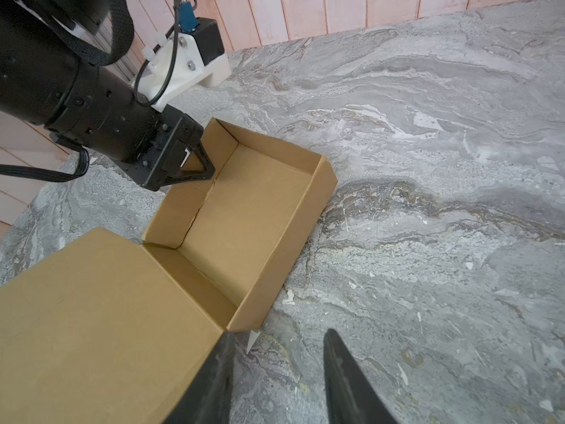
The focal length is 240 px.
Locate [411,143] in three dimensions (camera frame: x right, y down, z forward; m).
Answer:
(0.147, -0.073, 0.272)

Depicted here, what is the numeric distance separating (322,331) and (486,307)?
0.126m

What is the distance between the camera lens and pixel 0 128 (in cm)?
47.2

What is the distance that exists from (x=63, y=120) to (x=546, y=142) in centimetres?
39.9

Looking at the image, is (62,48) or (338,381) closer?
(338,381)

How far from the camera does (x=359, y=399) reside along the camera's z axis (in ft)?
0.204

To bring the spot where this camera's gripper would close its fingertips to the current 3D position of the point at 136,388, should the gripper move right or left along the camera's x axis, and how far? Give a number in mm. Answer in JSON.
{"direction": "left", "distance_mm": 90}

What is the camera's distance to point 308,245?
250mm

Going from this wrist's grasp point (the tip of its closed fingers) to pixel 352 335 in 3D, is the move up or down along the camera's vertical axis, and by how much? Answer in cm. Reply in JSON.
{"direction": "down", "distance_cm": 4.8}

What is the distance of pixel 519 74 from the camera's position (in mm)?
273

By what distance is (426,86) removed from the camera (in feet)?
1.003

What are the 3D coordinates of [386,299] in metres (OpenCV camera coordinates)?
(0.089, 0.070, 0.206)

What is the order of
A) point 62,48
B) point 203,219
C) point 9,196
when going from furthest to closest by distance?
point 9,196 → point 203,219 → point 62,48

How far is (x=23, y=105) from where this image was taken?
0.431 feet

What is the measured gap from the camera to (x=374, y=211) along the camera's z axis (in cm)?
24.7

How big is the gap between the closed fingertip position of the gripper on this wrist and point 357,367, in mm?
35

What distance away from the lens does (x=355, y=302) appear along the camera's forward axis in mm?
213

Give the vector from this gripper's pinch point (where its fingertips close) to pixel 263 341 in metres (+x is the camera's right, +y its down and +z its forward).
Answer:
(-0.015, 0.062, 0.124)

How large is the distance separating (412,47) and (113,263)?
0.468 metres

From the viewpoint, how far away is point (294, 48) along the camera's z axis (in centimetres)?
44.3

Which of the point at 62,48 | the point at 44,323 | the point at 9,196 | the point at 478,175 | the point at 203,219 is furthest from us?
the point at 9,196

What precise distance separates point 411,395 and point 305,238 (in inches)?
5.29

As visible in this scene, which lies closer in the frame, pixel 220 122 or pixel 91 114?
pixel 91 114

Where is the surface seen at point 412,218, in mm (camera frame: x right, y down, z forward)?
(125, 5, 232)

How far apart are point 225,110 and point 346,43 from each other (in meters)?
0.233

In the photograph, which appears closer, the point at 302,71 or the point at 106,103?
the point at 106,103
